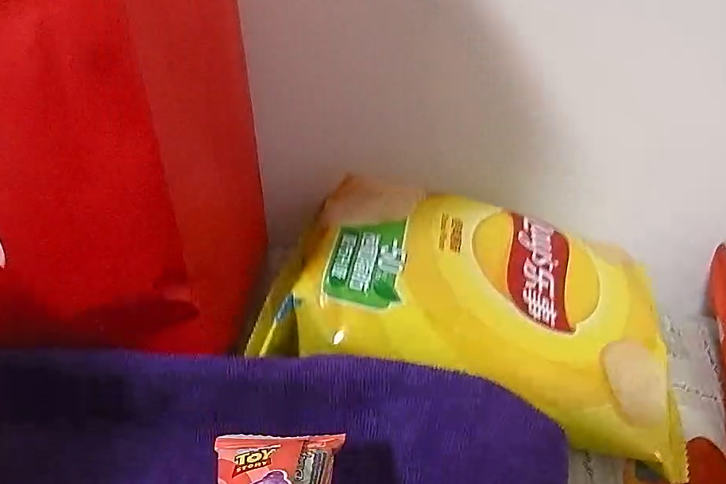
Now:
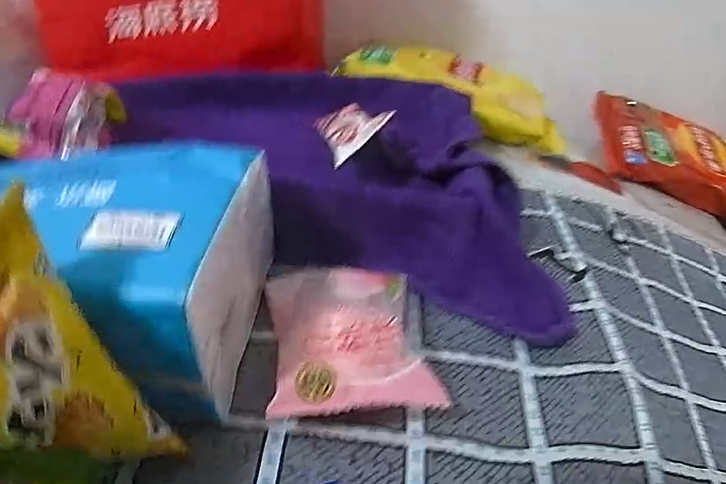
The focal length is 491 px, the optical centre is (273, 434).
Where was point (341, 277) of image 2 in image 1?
out of view
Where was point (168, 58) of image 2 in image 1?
out of view
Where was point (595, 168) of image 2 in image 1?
[711, 449]
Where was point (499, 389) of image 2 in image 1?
out of view
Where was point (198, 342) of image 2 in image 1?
out of view
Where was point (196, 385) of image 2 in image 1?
out of view
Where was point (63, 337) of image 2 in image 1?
out of view
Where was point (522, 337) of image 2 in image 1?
out of view
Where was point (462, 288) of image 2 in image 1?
out of view
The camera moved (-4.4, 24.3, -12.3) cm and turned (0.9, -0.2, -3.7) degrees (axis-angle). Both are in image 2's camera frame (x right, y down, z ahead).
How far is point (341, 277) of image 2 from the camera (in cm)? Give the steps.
Same point in image 1: out of view, so can't triangulate
Estimated depth ≈ 16.6 cm
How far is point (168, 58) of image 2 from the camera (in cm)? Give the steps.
Same point in image 1: out of view, so can't triangulate
Estimated depth ≈ 29.6 cm
